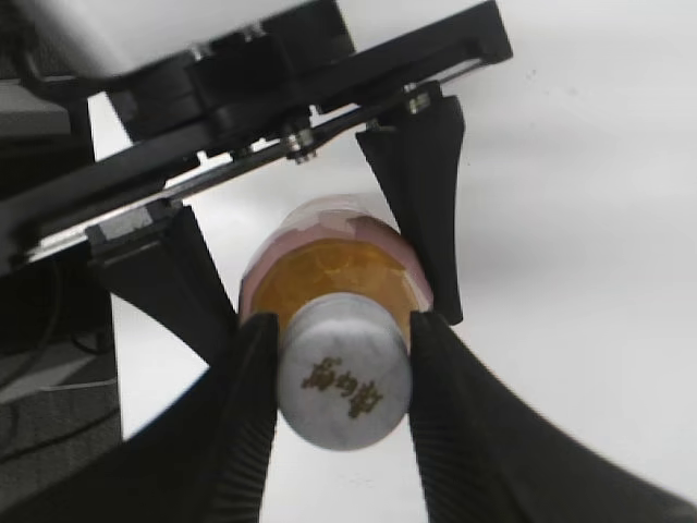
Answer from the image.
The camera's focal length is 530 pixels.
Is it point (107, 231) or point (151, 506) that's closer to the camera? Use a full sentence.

In this photo, of point (107, 231) and point (151, 506), the one closer to the camera is point (151, 506).

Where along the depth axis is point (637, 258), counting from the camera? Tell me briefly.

The z-distance from the camera to point (637, 258) is 0.346 m.

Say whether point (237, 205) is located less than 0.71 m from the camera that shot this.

Yes

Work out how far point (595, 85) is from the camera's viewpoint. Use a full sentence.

From the viewpoint of this photo, point (595, 85) is 0.335 m away.

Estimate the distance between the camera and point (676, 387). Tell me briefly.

Point (676, 387) sits 0.355 m from the camera.

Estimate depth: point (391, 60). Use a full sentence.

Relative to the camera, point (391, 60) sits at a depth of 0.150 m.

